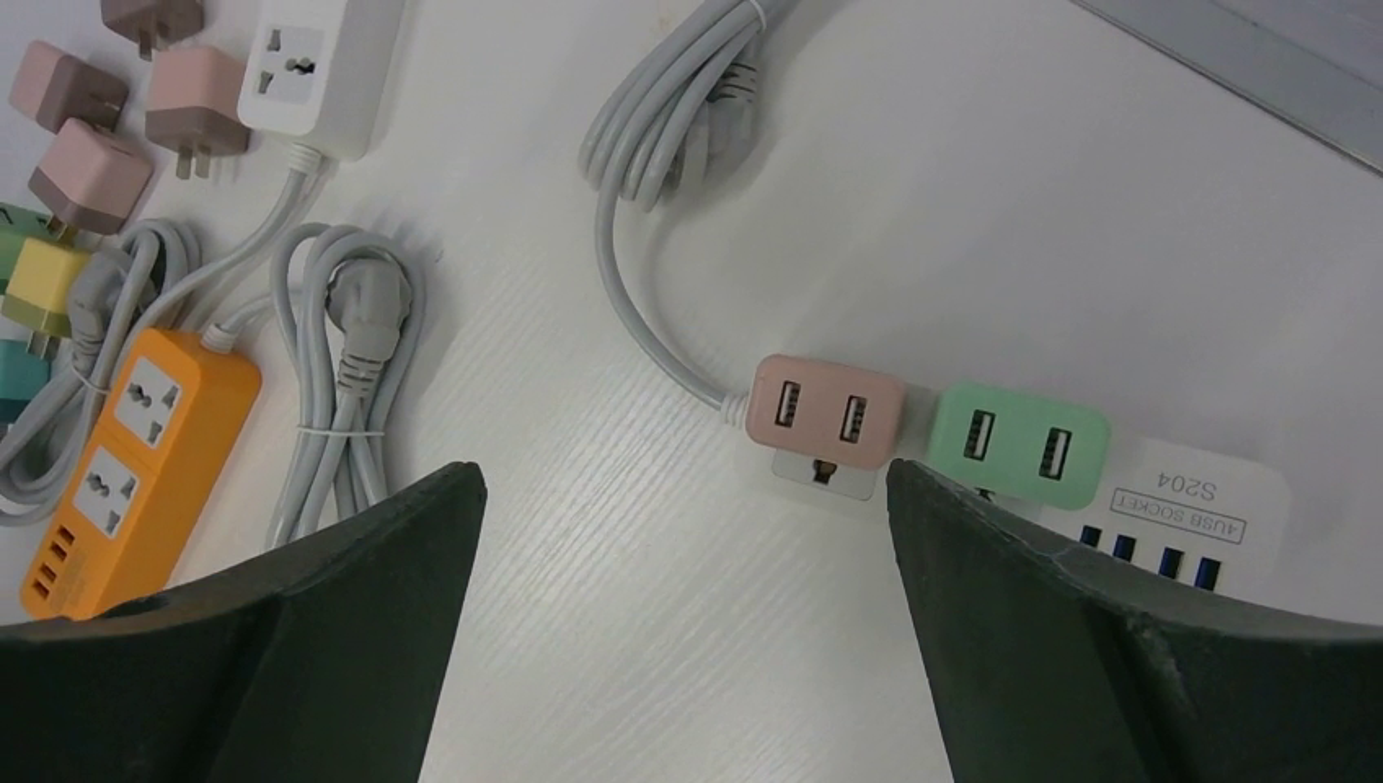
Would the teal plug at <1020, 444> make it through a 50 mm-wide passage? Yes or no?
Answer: Yes.
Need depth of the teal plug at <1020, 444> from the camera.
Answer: Roughly 175 mm.
